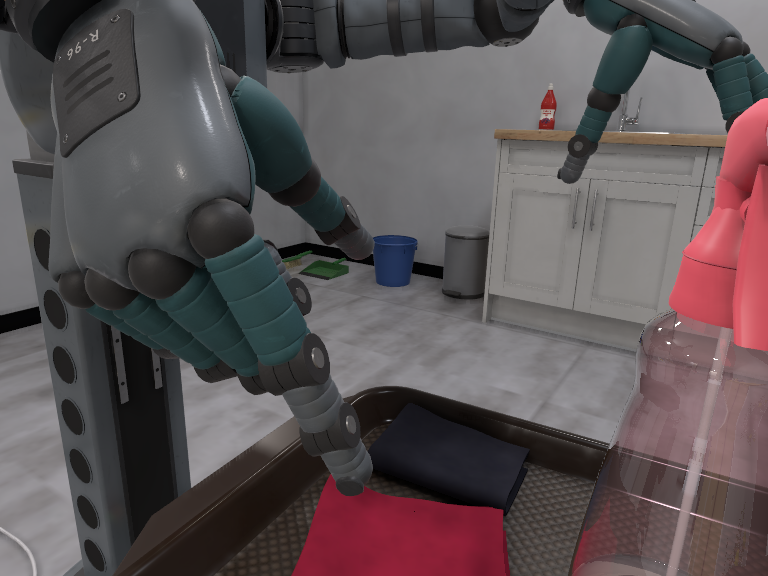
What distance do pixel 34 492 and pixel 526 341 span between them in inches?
73.67

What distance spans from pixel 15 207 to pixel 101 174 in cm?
264.1

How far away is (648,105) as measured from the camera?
2529 millimetres

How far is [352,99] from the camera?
3.420m

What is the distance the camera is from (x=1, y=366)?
202.3cm

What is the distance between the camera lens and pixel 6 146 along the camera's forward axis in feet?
7.300

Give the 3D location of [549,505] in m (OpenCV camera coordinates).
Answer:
(0.112, 0.147, 0.360)

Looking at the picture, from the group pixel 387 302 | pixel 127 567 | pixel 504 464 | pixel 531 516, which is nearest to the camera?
pixel 127 567

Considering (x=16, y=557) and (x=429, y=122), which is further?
(x=429, y=122)

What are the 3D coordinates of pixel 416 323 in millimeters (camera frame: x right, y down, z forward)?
(157, 172, 2582)

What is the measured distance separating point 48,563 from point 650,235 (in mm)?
2188

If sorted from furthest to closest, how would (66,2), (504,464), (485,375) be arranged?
(485,375) > (504,464) > (66,2)

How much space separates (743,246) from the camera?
0.528 ft

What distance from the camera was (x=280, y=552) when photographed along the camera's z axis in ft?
1.030

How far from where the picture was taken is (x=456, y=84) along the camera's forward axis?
118.89 inches

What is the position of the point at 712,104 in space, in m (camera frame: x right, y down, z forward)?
(1.472, -0.823, 2.392)

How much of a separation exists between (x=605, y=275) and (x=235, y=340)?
2.321 meters

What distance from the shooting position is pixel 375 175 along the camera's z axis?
3456 mm

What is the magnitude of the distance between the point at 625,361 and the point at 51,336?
211.2cm

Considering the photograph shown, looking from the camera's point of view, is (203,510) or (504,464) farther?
(504,464)

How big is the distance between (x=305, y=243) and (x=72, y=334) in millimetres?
3294

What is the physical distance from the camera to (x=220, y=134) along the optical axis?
14.7 cm

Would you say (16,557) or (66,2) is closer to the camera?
(66,2)
